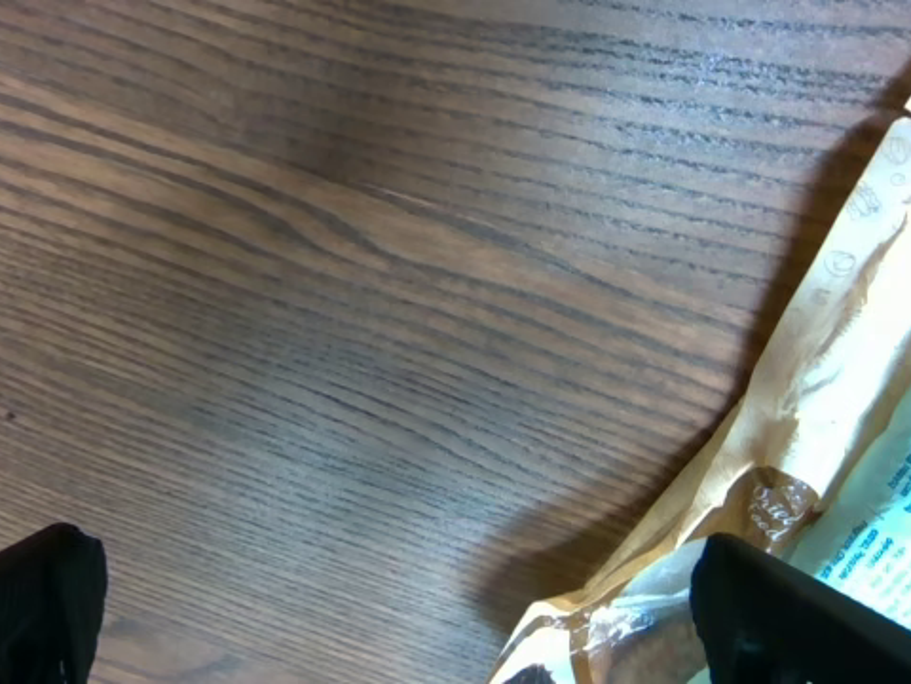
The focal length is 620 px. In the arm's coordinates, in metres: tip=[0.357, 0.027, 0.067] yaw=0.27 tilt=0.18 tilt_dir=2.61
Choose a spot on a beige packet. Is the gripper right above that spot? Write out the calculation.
Beige packet: at (902, 276)
Spot straight below the gripper: (423, 383)
Error right in the image ≈ 0.100 m
Error up in the image ≈ 0.036 m
Image right, in the arm's axes = (cos(yaw), sin(yaw)) = (cos(0.27), sin(0.27)) = (0.964, 0.267)
Image up, in the arm's axes = (-sin(yaw), cos(yaw)) = (-0.267, 0.964)
Move = error right · image right + error up · image up = 0.100 · (0.964, 0.267) + 0.036 · (-0.267, 0.964) = (0.087, 0.061) m
Goal = tip + move = (0.357, 0.027) + (0.087, 0.061) = (0.444, 0.088) m
Length of the move = √(0.087² + 0.061²) = 0.106 m
Lined up (within 0.02 m)? 0.106 ≥ 0.02, so no
